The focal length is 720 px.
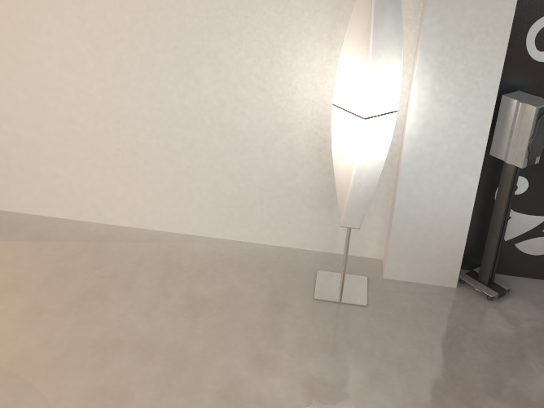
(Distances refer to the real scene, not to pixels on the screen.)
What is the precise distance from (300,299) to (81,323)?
114 cm

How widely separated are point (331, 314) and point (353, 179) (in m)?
0.73

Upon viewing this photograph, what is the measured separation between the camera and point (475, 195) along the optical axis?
381 centimetres

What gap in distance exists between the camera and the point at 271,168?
4104mm

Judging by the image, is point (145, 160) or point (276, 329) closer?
point (276, 329)

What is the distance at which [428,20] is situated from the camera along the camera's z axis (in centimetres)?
343

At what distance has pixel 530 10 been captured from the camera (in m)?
3.54

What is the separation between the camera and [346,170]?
3.57 metres

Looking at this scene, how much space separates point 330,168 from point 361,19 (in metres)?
1.03

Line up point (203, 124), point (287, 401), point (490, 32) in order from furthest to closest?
1. point (203, 124)
2. point (490, 32)
3. point (287, 401)

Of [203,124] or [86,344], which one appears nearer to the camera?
[86,344]

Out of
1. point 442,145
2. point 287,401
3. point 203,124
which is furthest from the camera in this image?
point 203,124

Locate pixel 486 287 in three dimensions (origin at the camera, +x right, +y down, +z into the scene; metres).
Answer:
(1.17, 0.45, 4.03)

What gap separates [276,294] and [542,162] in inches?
62.1

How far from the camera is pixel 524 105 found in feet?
11.6

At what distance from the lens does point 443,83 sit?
3558mm

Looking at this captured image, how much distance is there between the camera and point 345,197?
364cm

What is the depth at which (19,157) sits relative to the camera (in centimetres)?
428

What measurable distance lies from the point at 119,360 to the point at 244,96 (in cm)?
154

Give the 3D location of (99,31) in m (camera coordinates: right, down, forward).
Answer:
(-0.94, -0.94, 3.85)

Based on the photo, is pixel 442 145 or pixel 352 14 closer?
pixel 352 14

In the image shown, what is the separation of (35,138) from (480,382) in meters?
2.76

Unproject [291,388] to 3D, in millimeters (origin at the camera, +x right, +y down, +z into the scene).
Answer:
(84, 819, 3273)
